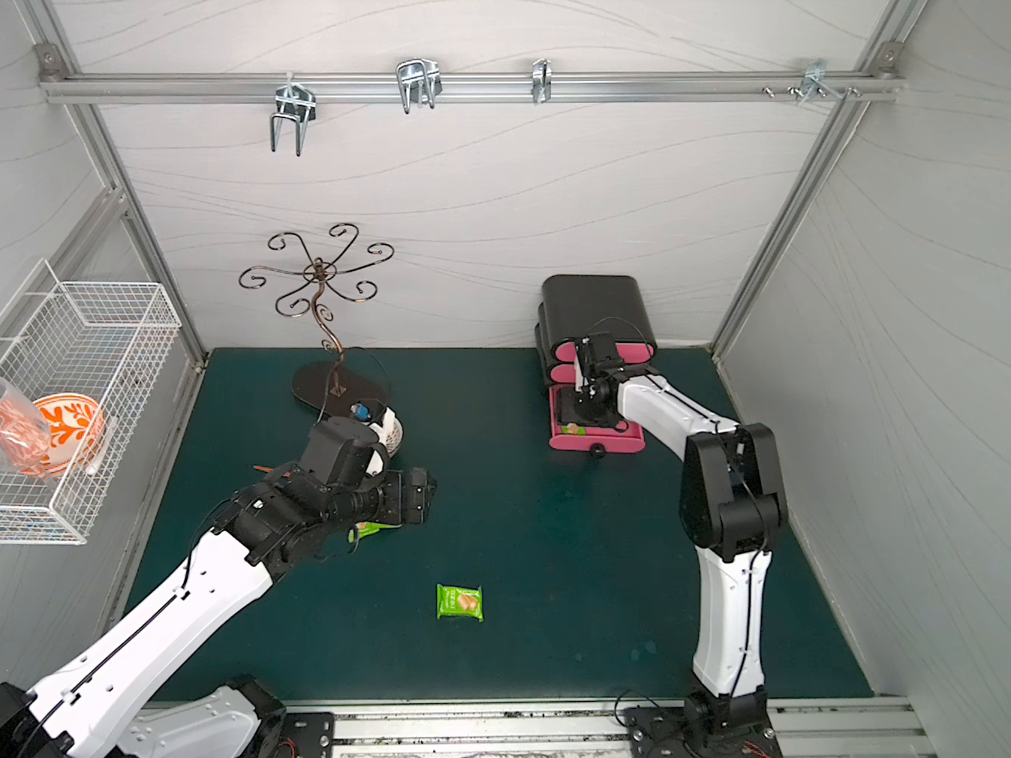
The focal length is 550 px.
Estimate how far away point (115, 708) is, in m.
0.40
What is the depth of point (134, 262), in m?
1.04
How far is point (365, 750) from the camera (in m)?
0.75
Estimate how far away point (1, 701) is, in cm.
39.6
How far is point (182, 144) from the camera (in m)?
0.93
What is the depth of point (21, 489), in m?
0.65
